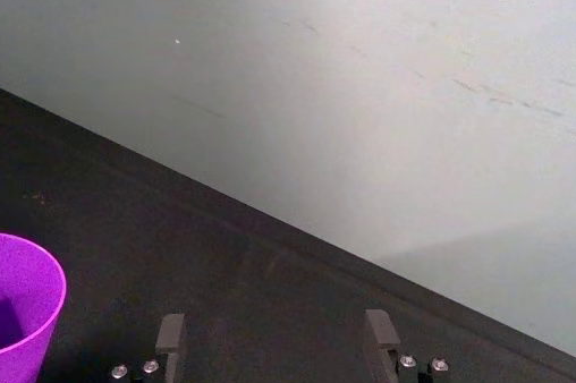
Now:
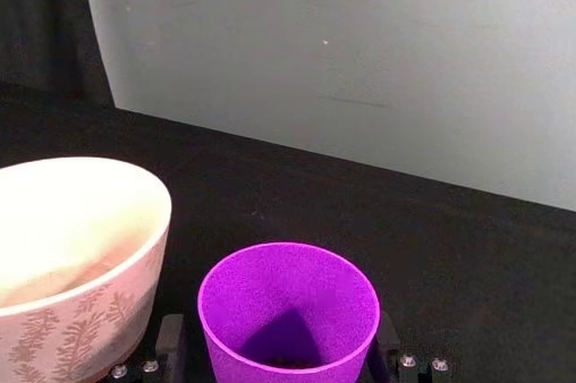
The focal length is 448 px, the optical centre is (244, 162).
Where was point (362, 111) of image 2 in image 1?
[198, 116]
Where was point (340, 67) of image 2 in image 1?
[186, 69]
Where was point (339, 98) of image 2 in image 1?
[180, 98]
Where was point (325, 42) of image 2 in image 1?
[177, 41]
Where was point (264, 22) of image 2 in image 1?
[122, 4]
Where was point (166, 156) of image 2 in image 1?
out of view
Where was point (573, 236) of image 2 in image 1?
[316, 262]
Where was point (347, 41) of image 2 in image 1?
[197, 46]
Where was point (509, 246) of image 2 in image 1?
[263, 264]
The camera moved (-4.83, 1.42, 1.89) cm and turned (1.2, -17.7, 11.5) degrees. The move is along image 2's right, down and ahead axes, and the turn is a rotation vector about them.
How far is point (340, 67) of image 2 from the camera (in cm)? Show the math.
In image 1: (186, 69)
Lens distortion: small
With the camera's turn undone = (186, 69) rotated by (-1.2, 17.7, -11.5) degrees = (308, 78)
Parallax in x = 308 - 340 = -32 px
Pixels from centre = 308 - 244 = 64 px
Depth = (focal length * move right - pixels from centre * move ahead) / parallax = (448 * (-4.83) - 64 * 1.89) / (-32) = (-2163.84 - 120.96) / (-32) = -2284.8 / (-32) = 71.4 cm
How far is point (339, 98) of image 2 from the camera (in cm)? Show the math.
In image 1: (180, 98)
Lens distortion: small
With the camera's turn undone = (180, 98) rotated by (-1.2, 17.7, -11.5) degrees = (308, 108)
Parallax in x = 308 - 339 = -31 px
Pixels from centre = 308 - 244 = 64 px
Depth = (focal length * move right - pixels from centre * move ahead) / parallax = (448 * (-4.83) - 64 * 1.89) / (-31) = (-2163.84 - 120.96) / (-31) = -2284.8 / (-31) = 73.7 cm
